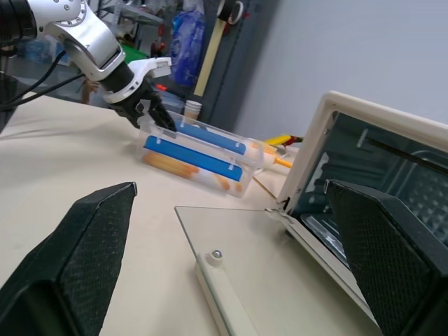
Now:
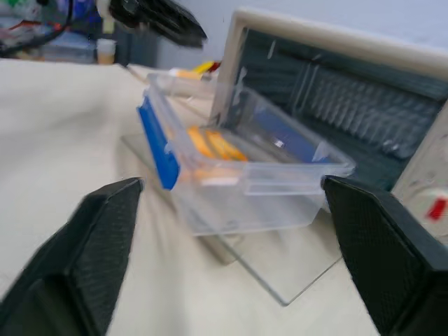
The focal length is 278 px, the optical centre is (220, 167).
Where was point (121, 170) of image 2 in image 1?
[167, 241]
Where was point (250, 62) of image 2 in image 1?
[335, 149]
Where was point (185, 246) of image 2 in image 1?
out of view
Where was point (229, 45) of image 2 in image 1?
[313, 127]
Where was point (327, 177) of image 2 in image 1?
on the gripper
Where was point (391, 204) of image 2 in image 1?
on the gripper
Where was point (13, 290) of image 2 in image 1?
on the gripper
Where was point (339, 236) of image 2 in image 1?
on the gripper
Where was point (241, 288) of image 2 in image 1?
out of view
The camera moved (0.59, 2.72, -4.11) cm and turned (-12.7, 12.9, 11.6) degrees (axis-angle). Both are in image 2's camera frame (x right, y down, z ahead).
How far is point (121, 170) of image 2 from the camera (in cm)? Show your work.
Match in image 1: (167, 241)
Lens distortion: small
With the camera's turn undone = (167, 241) rotated by (12.7, -12.9, -11.6) degrees = (112, 196)
Parallax in y = 196 - 170 = 26 px
Pixels from centre = 196 - 167 = 29 px
Depth = (focal length * move down - pixels from centre * move ahead) / parallax = (278 * 2.72 - 29 * (-4.11)) / 26 = (756.16 - (-119.19)) / 26 = 875.35 / 26 = 33.7 cm
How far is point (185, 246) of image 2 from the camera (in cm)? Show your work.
Match in image 1: out of view, so can't triangulate
Estimated depth ~ 24.3 cm
